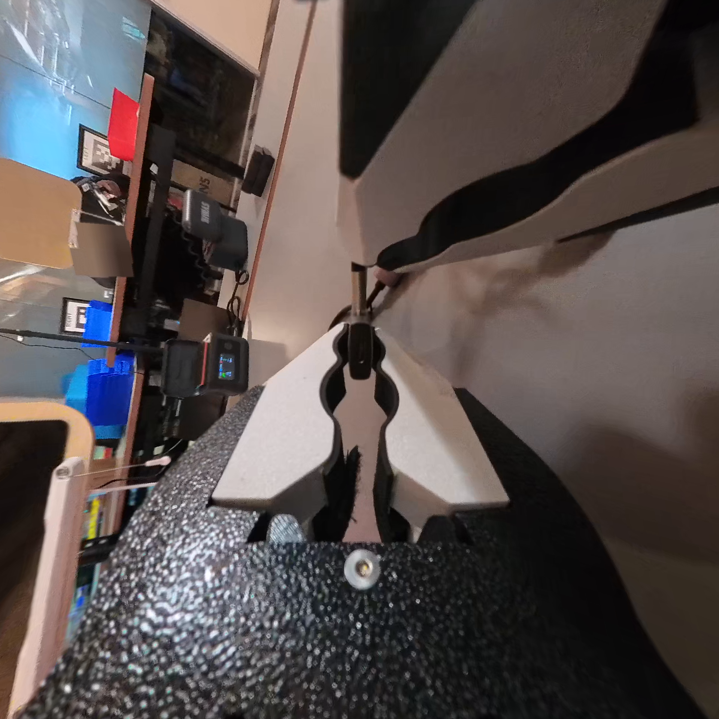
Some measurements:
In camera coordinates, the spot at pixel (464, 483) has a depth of 7 cm.
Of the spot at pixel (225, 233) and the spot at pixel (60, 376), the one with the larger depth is the spot at pixel (60, 376).
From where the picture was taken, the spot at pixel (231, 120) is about 322 cm away.
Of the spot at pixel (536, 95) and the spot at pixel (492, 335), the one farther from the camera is the spot at pixel (492, 335).
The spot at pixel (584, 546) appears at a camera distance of 6 cm.
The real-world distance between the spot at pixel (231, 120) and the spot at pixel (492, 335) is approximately 424 cm.
